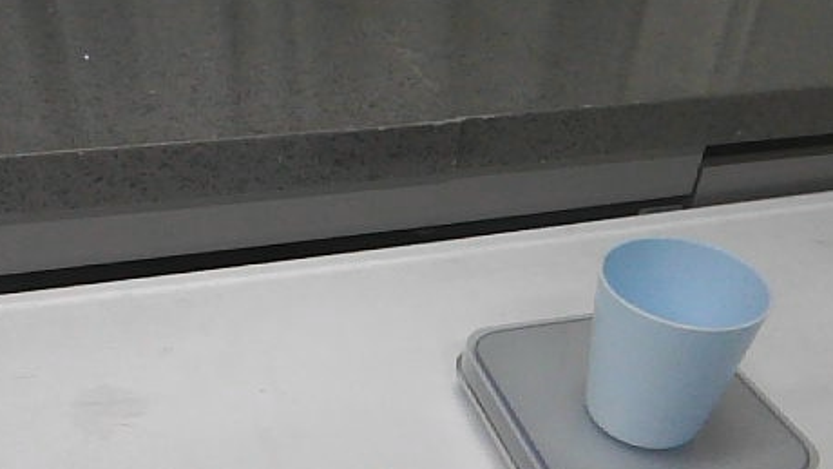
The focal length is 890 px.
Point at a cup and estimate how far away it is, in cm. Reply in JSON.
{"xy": [679, 305], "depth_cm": 44.2}
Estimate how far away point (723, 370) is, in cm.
39.7
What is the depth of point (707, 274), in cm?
43.1
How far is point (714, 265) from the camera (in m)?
0.427
